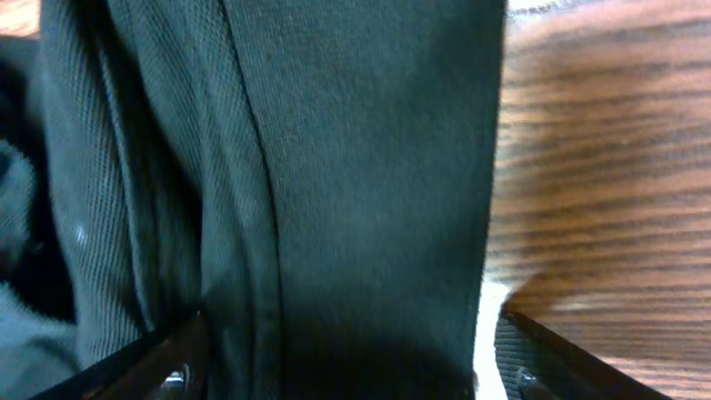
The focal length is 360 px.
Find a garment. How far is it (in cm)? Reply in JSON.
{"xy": [270, 127], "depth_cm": 8.3}
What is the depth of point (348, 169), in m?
0.084
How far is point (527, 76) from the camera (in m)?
0.075
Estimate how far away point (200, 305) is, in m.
0.090
